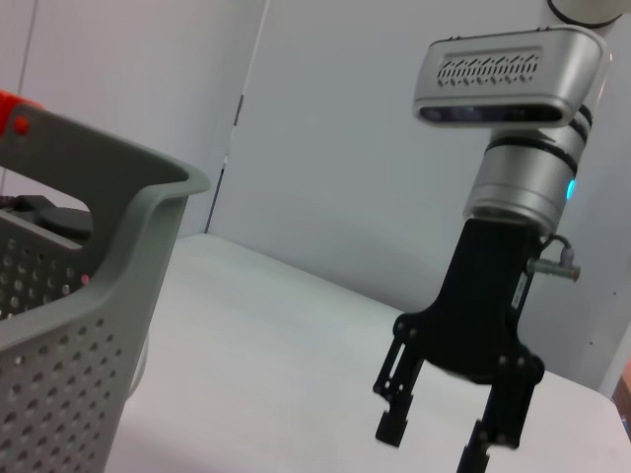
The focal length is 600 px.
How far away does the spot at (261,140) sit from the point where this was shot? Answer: Estimated at 823mm.
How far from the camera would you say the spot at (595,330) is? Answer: 775mm, roughly.
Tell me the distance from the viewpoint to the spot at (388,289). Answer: The spot at (388,289) sits about 818mm away.
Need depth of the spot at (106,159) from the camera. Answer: Roughly 292mm from the viewpoint.
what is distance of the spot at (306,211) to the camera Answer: It's about 826mm away.
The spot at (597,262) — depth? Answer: I'd say 762mm.
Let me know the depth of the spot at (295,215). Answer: The spot at (295,215) sits about 830mm away.
